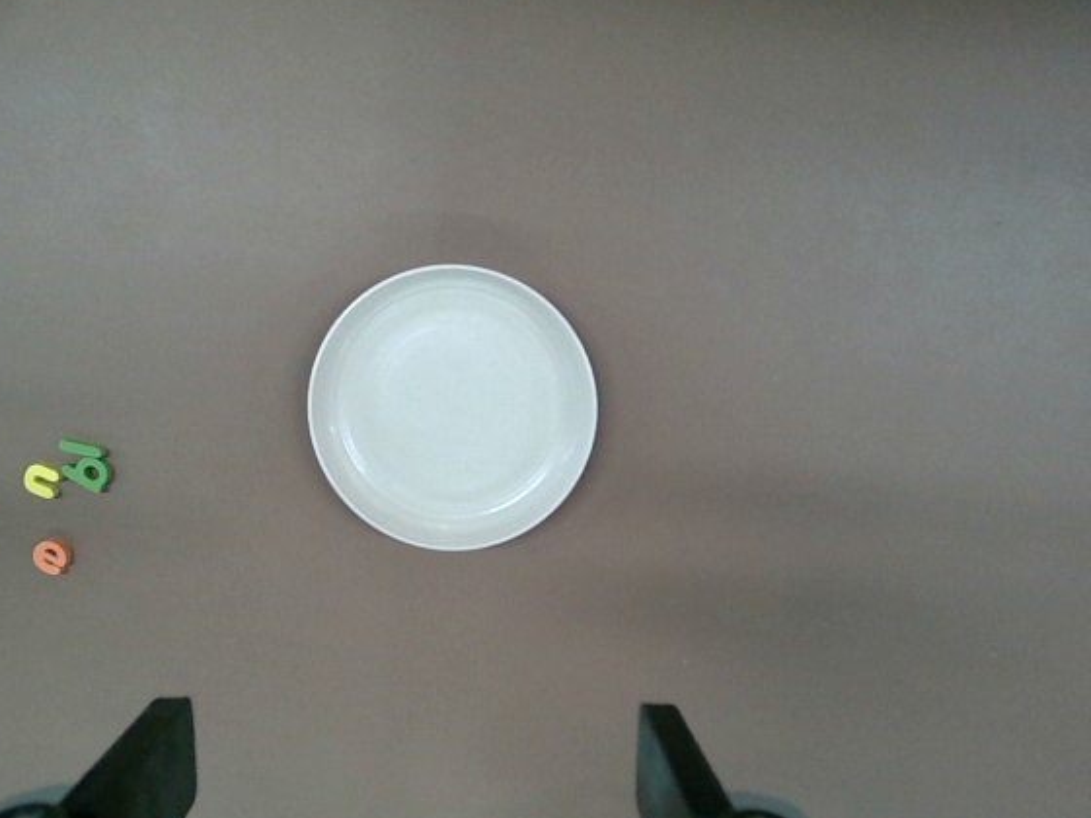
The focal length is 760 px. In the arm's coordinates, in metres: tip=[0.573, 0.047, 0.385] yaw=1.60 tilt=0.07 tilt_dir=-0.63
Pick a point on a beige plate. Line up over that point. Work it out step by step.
Beige plate: at (452, 409)
Spot straight below the gripper: (475, 436)
Offset right in the picture ~ -0.015 m
Offset up in the picture ~ 0.019 m
Picture right, in the arm's axes = (cos(yaw), sin(yaw)) = (cos(1.60), sin(1.60)) = (-0.029, 1.000)
Picture up, in the arm's axes = (-sin(yaw), cos(yaw)) = (-1.000, -0.029)
Move = offset right * picture right + offset up * picture up = -0.015 * (-0.029, 1.000) + 0.019 * (-1.000, -0.029) = (-0.019, -0.016) m
New position = tip + move = (0.573, 0.047) + (-0.019, -0.016) = (0.554, 0.031) m
Distance to move = sqrt((-0.019)**2 + (-0.016)**2) = 0.025 m
Lined up before moving (within 0.02 m)? 0.025 >= 0.02, so no
